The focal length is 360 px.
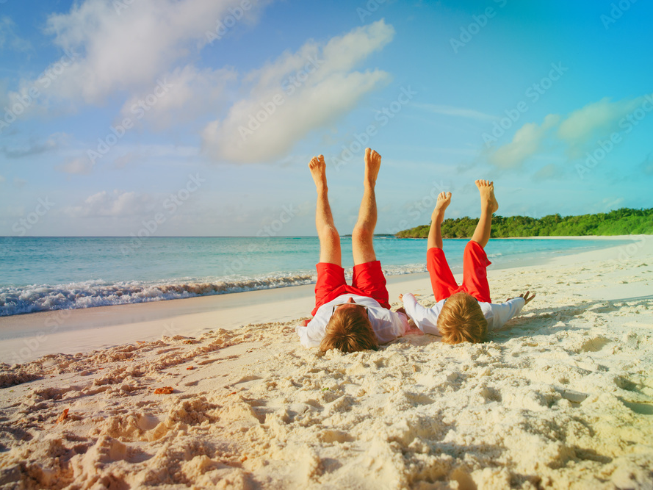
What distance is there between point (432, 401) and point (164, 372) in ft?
7.07

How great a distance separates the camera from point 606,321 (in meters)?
3.53

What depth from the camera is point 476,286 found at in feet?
12.3

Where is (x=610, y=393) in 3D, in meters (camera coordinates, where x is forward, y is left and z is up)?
(1.87, -1.45, -0.76)

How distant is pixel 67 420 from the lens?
6.81ft

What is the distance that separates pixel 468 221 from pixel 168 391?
5926 cm

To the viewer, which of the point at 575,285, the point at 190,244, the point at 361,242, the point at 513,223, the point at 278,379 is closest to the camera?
the point at 278,379

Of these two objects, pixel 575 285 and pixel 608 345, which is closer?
pixel 608 345

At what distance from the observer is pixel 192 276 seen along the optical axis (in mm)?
11388

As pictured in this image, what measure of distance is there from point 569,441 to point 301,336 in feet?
7.53

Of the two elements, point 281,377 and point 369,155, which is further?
point 369,155

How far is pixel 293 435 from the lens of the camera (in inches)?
69.2

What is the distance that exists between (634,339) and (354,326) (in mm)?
2153

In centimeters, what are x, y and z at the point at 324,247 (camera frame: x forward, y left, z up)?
(378, 3, -3)

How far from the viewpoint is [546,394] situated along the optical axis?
197cm

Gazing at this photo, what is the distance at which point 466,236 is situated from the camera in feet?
190

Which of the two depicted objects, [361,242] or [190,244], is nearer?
[361,242]

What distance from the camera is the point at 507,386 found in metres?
2.16

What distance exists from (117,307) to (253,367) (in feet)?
18.0

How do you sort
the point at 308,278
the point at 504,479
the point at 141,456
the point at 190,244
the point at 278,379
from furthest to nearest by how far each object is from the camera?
1. the point at 190,244
2. the point at 308,278
3. the point at 278,379
4. the point at 141,456
5. the point at 504,479

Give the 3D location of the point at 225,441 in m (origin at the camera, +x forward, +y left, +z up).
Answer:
(1.77, 0.50, -0.96)

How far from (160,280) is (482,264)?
29.8ft

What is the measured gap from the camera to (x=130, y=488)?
143 centimetres
